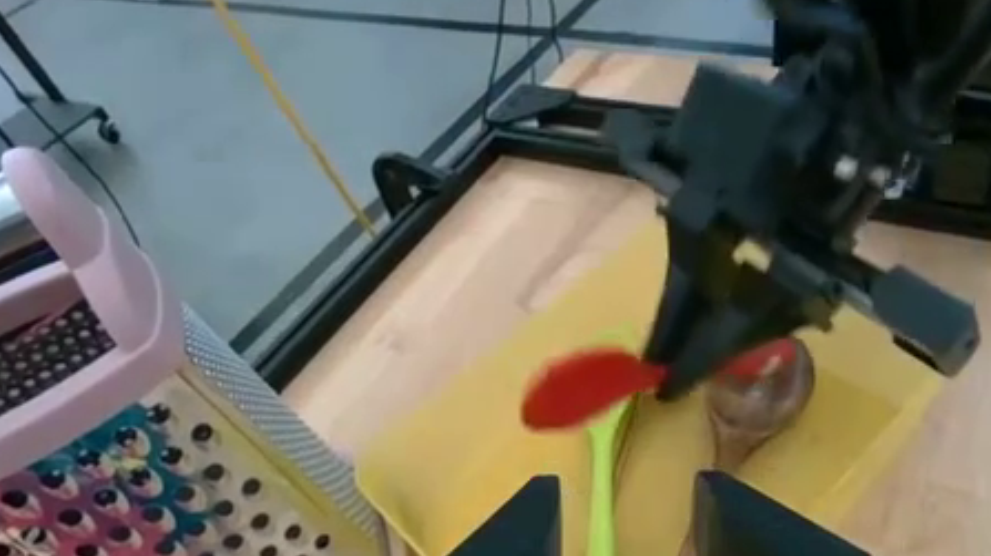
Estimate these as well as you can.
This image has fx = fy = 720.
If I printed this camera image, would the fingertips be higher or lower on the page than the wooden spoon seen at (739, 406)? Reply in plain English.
In the camera image, the fingertips appear lower than the wooden spoon seen at (739, 406).
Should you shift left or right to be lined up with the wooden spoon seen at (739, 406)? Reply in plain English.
For the wooden spoon seen at (739, 406), it's right.
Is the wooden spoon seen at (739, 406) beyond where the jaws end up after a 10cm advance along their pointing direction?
Yes.
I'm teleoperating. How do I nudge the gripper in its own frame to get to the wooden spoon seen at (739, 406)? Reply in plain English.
Go 9.1cm right, 9.6cm down and 26.7cm forward.
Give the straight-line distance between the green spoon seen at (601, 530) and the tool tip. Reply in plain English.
Estimated at 26.9cm.
